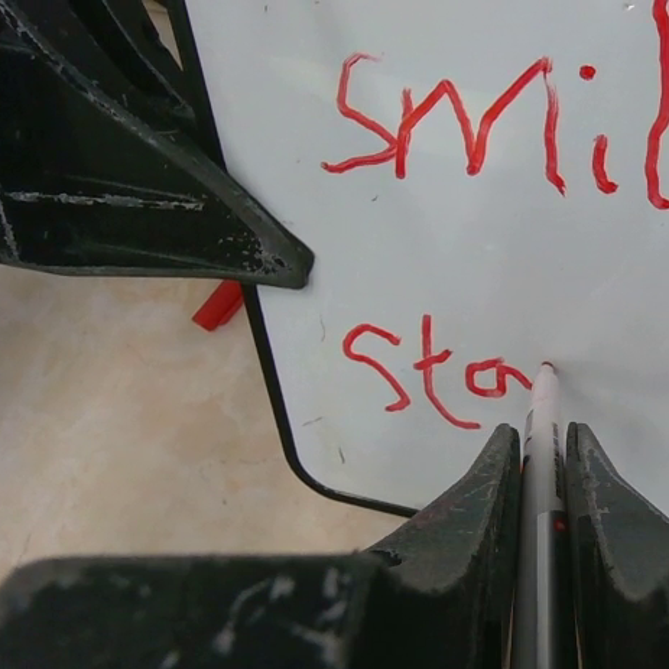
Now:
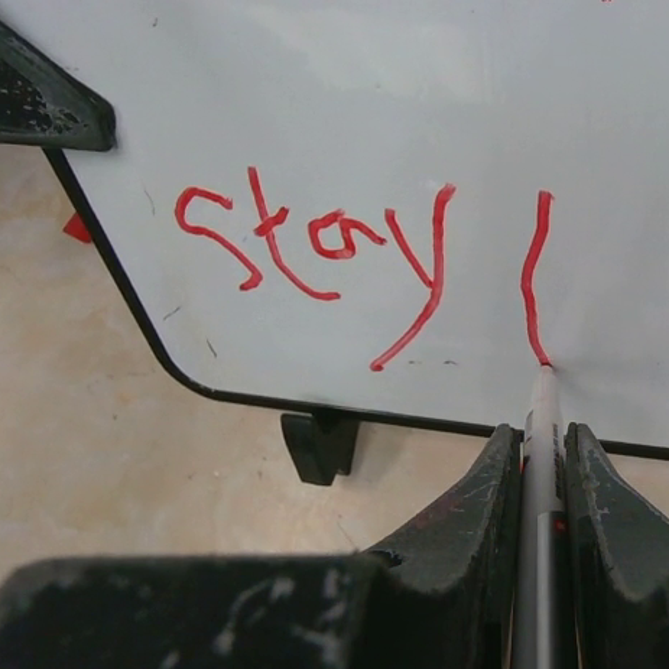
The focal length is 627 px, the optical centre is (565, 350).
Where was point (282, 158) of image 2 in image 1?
[458, 311]
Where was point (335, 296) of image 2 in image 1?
[475, 426]
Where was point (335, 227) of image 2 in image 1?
[492, 371]
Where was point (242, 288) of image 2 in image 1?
[387, 409]
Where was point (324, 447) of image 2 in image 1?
hidden
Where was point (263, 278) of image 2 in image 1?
[411, 403]
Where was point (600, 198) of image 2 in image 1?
out of view
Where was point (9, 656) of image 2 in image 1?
on the gripper
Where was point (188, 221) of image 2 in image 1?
[353, 350]
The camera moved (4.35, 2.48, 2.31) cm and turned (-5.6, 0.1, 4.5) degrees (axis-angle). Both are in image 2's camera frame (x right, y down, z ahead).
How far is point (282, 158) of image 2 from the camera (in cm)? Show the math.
Match in image 1: (458, 311)
Lens distortion: small
Without the rotation = (458, 311) rotated by (5.6, -0.1, -4.5) degrees = (451, 258)
Shift in x = 451 − 282 = 169 px
Pixels from centre = 451 − 565 = -114 px
Depth = (focal length × move right − pixels from centre × move ahead) / shift = (627 × 4.35 − (-114) × 2.31) / 169 = (2727.45 − (-263.34)) / 169 = 2990.79 / 169 = 17.7 cm
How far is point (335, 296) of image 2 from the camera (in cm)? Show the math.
Match in image 1: (475, 426)
Lens distortion: small
Without the rotation = (475, 426) rotated by (5.6, -0.1, -4.5) degrees = (478, 371)
Shift in x = 478 − 335 = 143 px
Pixels from centre = 478 − 565 = -87 px
Depth = (focal length × move right − pixels from centre × move ahead) / shift = (627 × 4.35 − (-87) × 2.31) / 143 = (2727.45 − (-200.97)) / 143 = 2928.42 / 143 = 20.5 cm
